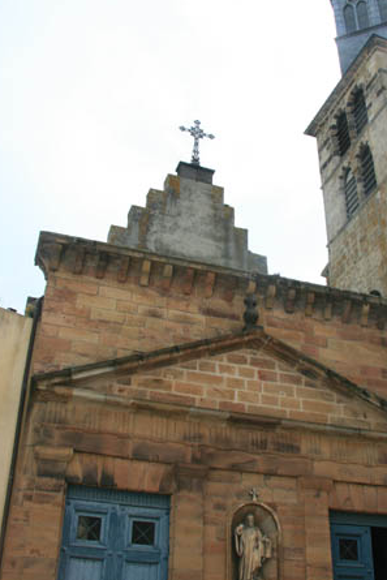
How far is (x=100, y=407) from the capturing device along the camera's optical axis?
10431 millimetres

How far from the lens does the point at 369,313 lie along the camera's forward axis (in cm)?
1283

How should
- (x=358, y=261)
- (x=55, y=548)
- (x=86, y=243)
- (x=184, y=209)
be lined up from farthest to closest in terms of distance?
(x=358, y=261) → (x=184, y=209) → (x=86, y=243) → (x=55, y=548)

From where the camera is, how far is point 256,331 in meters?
11.6

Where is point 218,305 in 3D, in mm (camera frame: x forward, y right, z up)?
(12044, 408, -255)

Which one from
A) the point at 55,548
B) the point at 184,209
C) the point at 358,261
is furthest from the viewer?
the point at 358,261

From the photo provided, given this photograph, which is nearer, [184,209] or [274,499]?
[274,499]

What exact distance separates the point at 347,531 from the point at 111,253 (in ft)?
18.1

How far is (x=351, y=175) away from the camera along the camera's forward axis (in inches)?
762

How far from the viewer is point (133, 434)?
10.4 m

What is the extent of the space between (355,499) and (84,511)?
4072 mm

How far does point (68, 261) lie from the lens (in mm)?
11350

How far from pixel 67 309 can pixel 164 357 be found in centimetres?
163

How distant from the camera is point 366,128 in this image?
18847mm

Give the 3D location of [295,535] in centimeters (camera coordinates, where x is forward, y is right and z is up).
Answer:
(1052, 146, -350)

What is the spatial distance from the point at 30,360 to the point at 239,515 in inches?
146

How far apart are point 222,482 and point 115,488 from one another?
1.53 metres

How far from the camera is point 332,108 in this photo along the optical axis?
21364mm

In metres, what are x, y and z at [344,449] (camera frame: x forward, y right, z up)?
(11.38, 2.36, -2.48)

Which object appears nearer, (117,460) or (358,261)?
(117,460)

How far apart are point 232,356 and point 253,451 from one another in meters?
1.50

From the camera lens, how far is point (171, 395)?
10.8 metres
